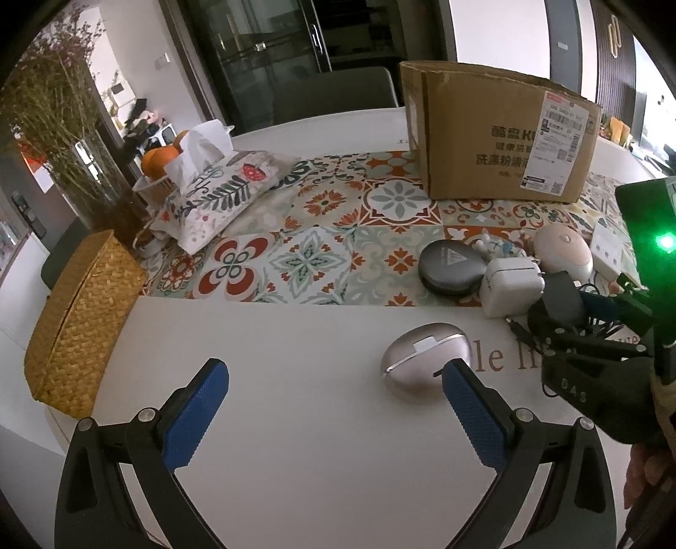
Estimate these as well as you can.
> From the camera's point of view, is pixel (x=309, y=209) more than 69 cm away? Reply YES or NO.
NO
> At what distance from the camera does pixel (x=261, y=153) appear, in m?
0.344 m
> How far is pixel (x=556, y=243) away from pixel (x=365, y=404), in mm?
220 mm
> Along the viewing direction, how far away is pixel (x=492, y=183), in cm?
24.0 cm
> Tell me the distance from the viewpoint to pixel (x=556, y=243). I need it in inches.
6.8 in
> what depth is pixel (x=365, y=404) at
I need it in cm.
16.9 cm
